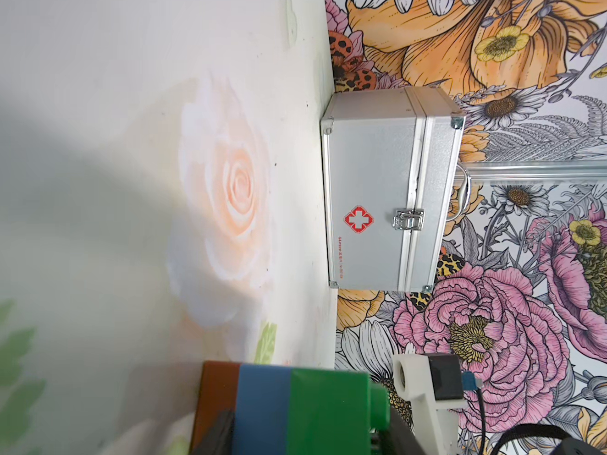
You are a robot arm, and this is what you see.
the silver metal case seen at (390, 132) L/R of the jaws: right
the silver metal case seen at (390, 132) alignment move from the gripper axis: 9 centimetres right, 4 centimetres up
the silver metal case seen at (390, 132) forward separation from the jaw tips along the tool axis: 32 centimetres
